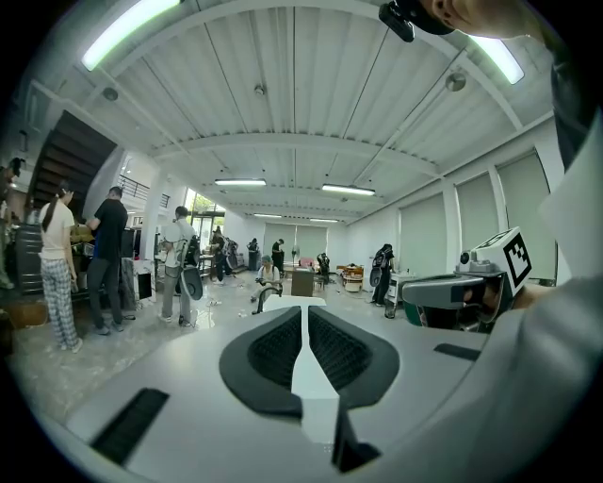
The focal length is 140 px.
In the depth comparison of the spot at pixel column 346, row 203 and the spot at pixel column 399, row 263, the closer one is the spot at pixel column 399, row 263.
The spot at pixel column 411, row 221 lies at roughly 3.16 m from the camera.
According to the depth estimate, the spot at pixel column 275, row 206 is 4.72 m from the camera.
